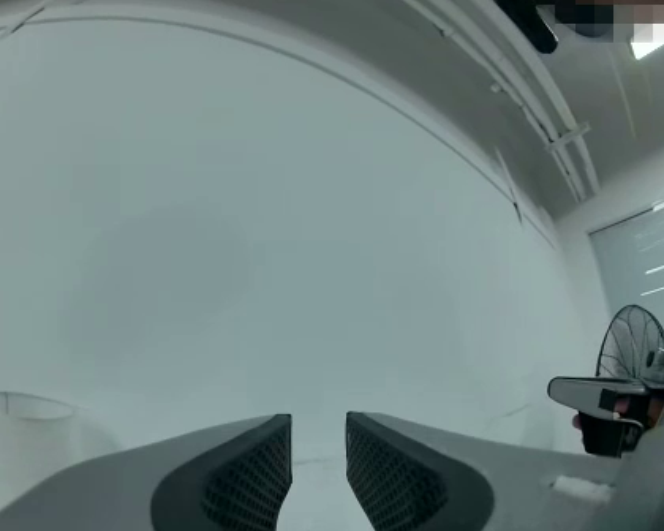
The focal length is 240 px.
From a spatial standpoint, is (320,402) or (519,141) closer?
(320,402)

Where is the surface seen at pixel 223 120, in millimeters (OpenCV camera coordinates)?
(-242, -335, 479)

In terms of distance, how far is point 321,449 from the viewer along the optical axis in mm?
328

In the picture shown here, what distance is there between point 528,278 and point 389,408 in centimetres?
113.1

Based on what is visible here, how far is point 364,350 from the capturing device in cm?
43.7

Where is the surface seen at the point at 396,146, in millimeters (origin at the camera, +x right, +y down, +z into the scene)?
(222, -418, 785)

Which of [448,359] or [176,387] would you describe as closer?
[176,387]

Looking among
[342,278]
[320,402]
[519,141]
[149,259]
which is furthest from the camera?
[519,141]

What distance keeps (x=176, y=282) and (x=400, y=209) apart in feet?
1.87

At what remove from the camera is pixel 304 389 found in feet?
1.17

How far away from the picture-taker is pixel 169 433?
24.2 centimetres

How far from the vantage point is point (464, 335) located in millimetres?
605

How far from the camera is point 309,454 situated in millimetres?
316

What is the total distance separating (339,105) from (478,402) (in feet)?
3.29

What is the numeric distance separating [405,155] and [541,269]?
1234mm

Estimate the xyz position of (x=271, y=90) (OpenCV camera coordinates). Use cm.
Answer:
(-16.7, -50.0, 59.5)

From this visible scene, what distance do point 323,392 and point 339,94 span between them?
90.2cm

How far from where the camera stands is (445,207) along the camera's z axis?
79.4cm

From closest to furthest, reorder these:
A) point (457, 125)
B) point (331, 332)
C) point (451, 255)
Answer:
point (331, 332) < point (451, 255) < point (457, 125)

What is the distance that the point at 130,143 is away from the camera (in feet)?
1.17

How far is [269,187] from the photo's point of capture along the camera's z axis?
0.47 m

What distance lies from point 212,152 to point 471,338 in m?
0.81

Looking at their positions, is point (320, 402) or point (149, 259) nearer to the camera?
point (149, 259)
